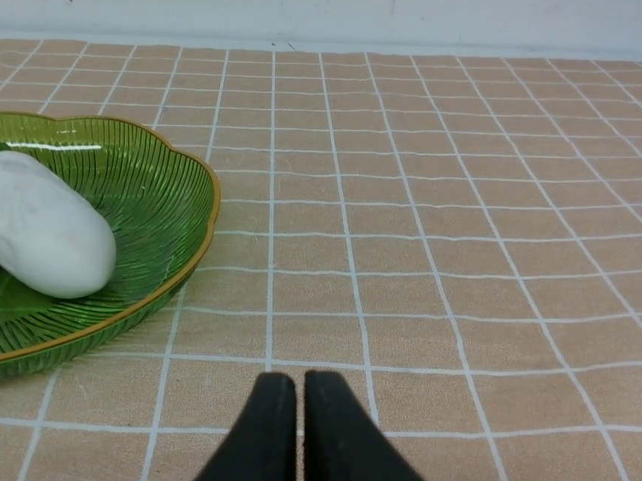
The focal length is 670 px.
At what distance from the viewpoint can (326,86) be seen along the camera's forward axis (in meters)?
0.632

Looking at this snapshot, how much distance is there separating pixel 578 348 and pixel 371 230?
142 mm

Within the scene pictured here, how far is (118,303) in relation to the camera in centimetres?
35.1

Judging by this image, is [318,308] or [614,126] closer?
[318,308]

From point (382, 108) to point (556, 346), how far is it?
0.994 feet

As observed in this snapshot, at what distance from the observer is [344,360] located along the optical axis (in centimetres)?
33.5

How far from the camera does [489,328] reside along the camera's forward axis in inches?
14.32

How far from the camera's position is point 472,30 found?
0.732m

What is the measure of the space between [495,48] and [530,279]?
41.1 cm

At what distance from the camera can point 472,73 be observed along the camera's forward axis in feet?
2.227

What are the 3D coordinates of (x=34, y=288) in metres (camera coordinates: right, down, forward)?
(-0.151, 0.026, 0.349)

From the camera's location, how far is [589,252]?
429 mm

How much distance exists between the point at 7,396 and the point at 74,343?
4.9cm

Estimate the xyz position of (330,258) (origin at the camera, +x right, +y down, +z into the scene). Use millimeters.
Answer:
(6, 11, 408)

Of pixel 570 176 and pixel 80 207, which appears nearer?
pixel 80 207

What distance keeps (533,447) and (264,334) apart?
5.37 inches

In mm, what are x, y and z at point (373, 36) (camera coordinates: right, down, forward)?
(56, -219, 734)

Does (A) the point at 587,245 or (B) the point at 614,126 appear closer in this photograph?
(A) the point at 587,245

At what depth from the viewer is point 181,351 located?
331mm

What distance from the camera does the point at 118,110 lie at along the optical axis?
21.82 inches

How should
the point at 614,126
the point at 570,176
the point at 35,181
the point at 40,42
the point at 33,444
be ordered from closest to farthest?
the point at 33,444 → the point at 35,181 → the point at 570,176 → the point at 614,126 → the point at 40,42

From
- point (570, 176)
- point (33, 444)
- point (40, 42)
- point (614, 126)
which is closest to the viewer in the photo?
point (33, 444)
